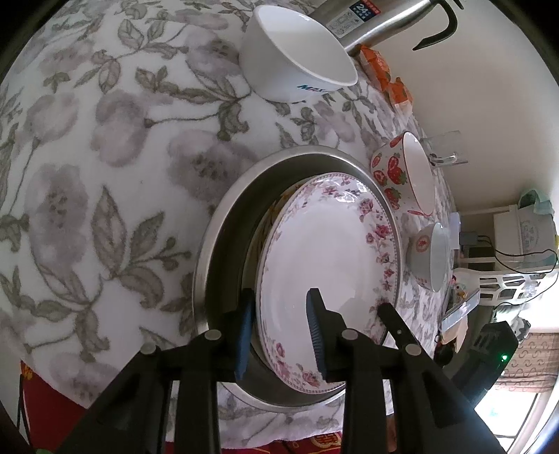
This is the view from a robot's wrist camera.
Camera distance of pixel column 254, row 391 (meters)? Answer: 0.123 m
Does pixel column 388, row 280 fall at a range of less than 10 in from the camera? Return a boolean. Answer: True
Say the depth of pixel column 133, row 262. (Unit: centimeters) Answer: 11.5 cm
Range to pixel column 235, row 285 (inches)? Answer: 4.6 in
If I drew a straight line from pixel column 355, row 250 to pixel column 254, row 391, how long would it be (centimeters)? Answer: 15.2 cm
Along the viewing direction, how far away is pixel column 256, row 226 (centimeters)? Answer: 12.6 cm
